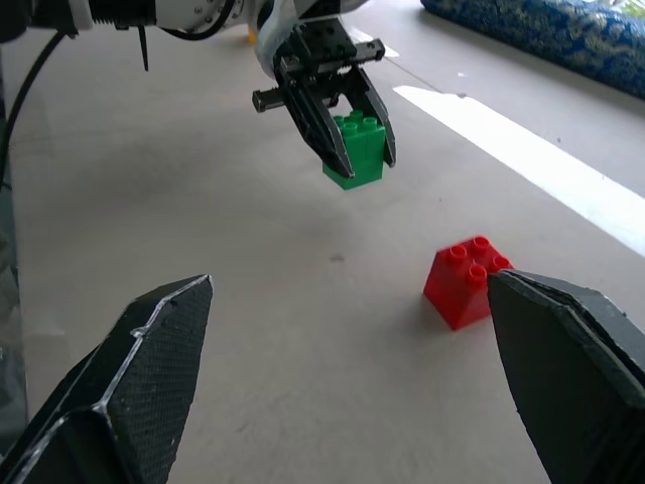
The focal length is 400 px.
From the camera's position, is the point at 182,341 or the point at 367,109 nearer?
the point at 182,341

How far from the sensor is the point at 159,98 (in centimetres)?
38.5

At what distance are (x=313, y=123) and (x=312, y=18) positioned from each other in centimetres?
7.1

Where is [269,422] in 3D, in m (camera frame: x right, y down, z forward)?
(-0.023, 0.083, 0.181)

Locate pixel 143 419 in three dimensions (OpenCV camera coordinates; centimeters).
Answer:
(-2.9, 2.9, 6.4)

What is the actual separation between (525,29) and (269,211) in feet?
1.286

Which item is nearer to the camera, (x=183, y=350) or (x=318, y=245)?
(x=183, y=350)

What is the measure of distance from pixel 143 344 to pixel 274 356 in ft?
0.472

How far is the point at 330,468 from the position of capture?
168 millimetres

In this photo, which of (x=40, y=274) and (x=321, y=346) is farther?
(x=40, y=274)

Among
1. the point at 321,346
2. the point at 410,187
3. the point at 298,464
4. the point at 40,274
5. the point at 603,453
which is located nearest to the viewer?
the point at 603,453

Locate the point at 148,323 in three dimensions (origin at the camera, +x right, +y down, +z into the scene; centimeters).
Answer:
(-3.0, 1.4, 7.0)

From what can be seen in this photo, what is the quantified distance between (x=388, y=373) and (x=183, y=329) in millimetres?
138

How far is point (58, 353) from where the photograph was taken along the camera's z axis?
0.671 ft

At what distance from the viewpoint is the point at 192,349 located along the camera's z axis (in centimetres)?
8.8

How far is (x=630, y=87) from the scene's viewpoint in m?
0.382

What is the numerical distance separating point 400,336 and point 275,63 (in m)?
0.192

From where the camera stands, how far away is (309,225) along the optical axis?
26.2 centimetres

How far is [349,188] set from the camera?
0.278 metres

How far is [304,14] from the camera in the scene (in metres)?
0.248

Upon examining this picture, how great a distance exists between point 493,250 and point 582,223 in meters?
0.112

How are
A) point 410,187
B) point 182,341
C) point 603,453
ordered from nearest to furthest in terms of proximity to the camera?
point 603,453
point 182,341
point 410,187

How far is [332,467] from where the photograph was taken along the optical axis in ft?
0.553
